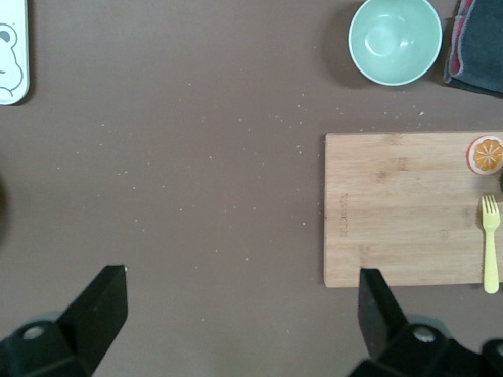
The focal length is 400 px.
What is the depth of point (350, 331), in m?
0.631
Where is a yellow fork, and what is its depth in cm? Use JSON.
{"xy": [489, 205], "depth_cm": 57.7}
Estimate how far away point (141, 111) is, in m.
0.569
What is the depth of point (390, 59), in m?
0.545
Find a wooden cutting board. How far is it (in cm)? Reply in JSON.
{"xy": [403, 192], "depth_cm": 57.9}
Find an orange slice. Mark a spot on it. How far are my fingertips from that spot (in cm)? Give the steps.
Where the fingertips would meet: pixel (246, 277), depth ≈ 16.4 cm
Orange slice: pixel (487, 152), depth ≈ 56.7 cm
Forward = object depth - fingertip depth = 56.7 - 16.4 = 40.3 cm
Right of the fingertips ≈ 32.1 cm
Down from the fingertips ≈ -3.2 cm
Straight-line distance = √(forward² + right² + down²) = √(40.3² + 32.1² + (-3.2)²) = 51.6 cm
